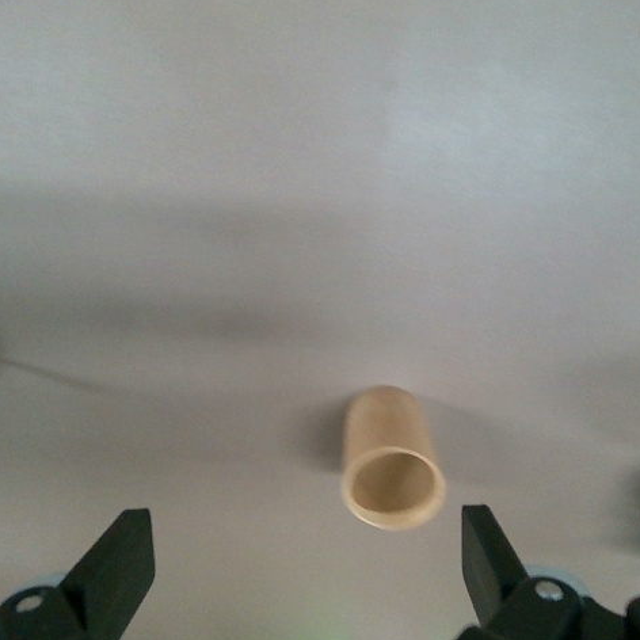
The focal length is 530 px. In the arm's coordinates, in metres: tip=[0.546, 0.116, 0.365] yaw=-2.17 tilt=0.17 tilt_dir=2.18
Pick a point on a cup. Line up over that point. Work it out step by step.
Cup: at (393, 488)
Where the gripper would land: (351, 283)
Error right in the picture: about 0.041 m
Error up in the picture: about -0.181 m
Picture right, in the arm's axes = (cos(yaw), sin(yaw)) = (cos(-2.17), sin(-2.17)) = (-0.564, -0.826)
Picture up, in the arm's axes = (-sin(yaw), cos(yaw)) = (0.826, -0.564)
Move = error right * picture right + error up * picture up = 0.041 * (-0.564, -0.826) + (-0.181) * (0.826, -0.564) = (-0.173, 0.068) m
New position = tip + move = (0.546, 0.116) + (-0.173, 0.068) = (0.373, 0.184) m
Length of the move = sqrt((-0.173)^2 + 0.068^2) = 0.186 m
Lined up already (within 0.02 m)? 0.186 >= 0.02, so no
